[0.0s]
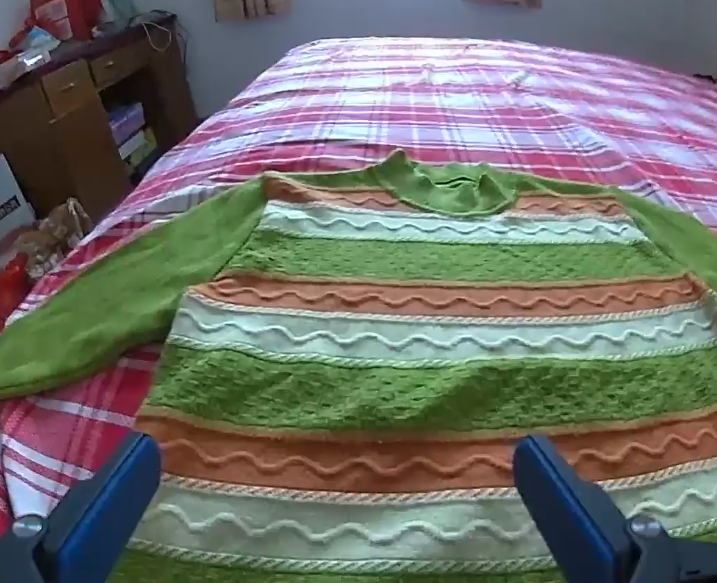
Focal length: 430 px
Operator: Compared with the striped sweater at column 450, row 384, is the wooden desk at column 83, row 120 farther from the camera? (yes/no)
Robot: Yes.
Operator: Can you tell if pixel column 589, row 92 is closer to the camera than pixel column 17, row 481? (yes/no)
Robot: No.
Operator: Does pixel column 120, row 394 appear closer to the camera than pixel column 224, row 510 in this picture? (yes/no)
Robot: No.
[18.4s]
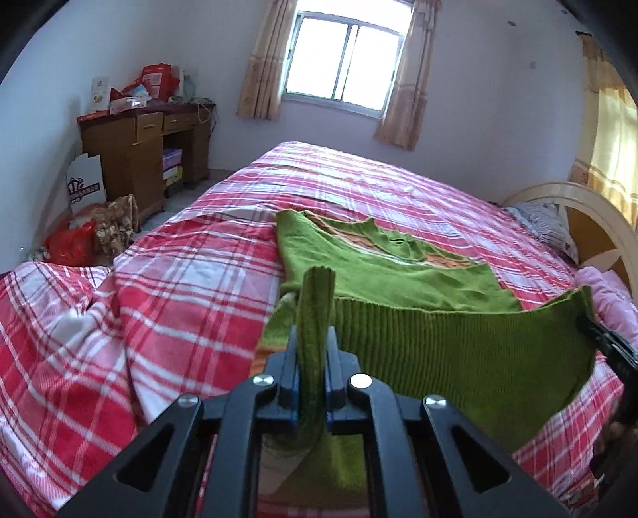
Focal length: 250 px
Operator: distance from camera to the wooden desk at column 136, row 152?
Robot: Along the camera's viewing axis, the wooden desk at column 136, row 152 is 102.9 cm out.
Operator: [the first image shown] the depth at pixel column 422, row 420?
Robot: The camera sees pixel column 422, row 420 at a depth of 20.6 cm.
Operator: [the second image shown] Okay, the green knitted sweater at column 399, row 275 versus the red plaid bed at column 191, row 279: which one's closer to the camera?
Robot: Of the green knitted sweater at column 399, row 275 and the red plaid bed at column 191, row 279, the lower depth value goes to the red plaid bed.
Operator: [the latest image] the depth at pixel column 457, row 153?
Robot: Along the camera's viewing axis, pixel column 457, row 153 is 184.3 cm out.
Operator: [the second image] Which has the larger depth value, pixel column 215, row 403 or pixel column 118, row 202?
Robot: When pixel column 215, row 403 and pixel column 118, row 202 are compared by camera distance, the farther is pixel column 118, row 202.
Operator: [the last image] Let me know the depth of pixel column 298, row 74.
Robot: Pixel column 298, row 74 appears at a camera distance of 168.6 cm.
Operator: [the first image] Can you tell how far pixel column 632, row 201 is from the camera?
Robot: Judging by eye, pixel column 632, row 201 is 36.0 cm from the camera.
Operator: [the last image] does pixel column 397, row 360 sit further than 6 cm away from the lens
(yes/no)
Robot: Yes.
